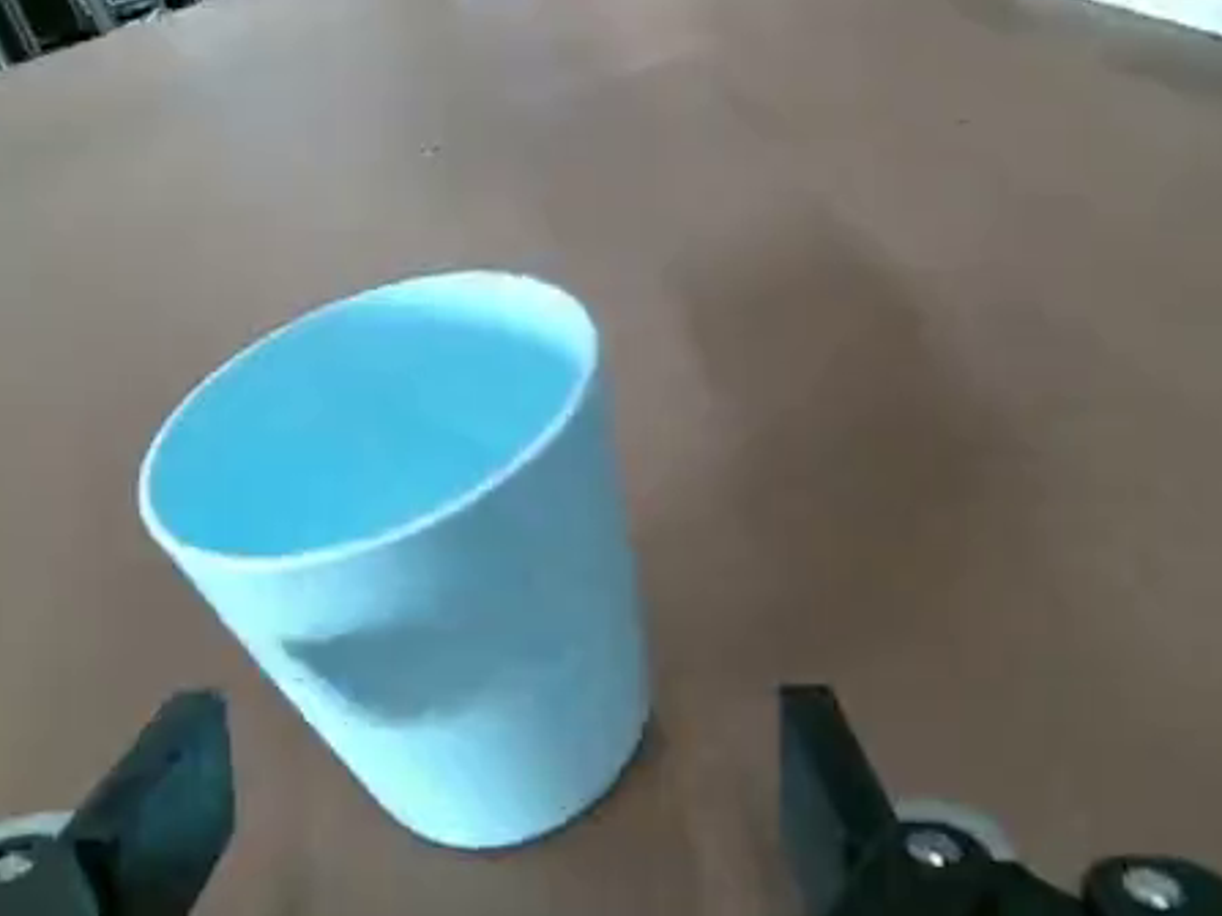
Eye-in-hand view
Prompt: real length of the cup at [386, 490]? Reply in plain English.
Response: The overall length of the cup at [386, 490] works out to 0.099 m.

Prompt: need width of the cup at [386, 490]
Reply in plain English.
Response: The real-world width of the cup at [386, 490] is close to 0.063 m.

